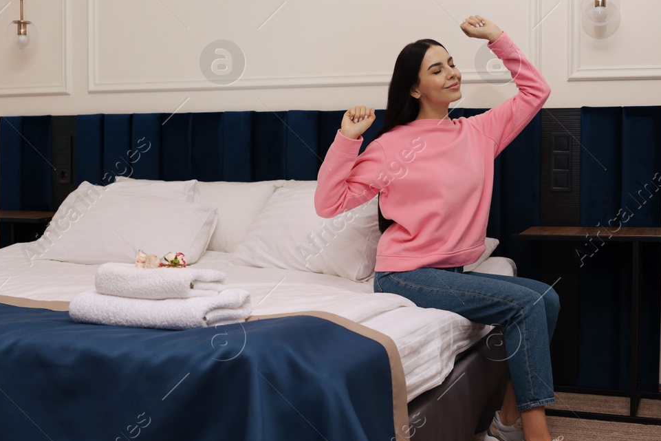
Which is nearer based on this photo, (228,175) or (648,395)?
(648,395)

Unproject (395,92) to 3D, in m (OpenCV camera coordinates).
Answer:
(0.22, -0.44, 2.60)

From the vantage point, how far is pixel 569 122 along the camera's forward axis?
3.06m

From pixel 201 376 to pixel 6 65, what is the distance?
317cm

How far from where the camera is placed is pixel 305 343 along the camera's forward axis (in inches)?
60.3

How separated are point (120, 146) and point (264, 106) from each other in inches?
29.4

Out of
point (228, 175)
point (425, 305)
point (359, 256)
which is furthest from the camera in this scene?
point (228, 175)

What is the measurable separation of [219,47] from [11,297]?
187 cm

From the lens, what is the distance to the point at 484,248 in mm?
2547

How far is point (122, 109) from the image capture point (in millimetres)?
3798

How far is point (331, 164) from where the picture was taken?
2375 mm

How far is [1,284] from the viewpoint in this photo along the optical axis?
7.71ft

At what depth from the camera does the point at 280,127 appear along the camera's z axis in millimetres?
3459

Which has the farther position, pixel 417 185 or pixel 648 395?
pixel 648 395

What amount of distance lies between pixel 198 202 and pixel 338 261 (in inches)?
32.5

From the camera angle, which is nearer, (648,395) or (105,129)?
(648,395)

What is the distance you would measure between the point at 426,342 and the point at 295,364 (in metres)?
0.55

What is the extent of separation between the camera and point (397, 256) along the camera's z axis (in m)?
2.41

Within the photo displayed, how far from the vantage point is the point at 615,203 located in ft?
9.87

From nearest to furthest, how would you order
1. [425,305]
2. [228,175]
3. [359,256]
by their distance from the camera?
1. [425,305]
2. [359,256]
3. [228,175]

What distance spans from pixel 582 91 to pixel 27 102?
275 cm

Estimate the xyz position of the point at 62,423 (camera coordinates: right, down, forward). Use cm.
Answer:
(-52, 39, 152)

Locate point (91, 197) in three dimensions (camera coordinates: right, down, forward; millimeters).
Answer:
(-1043, -103, 3386)
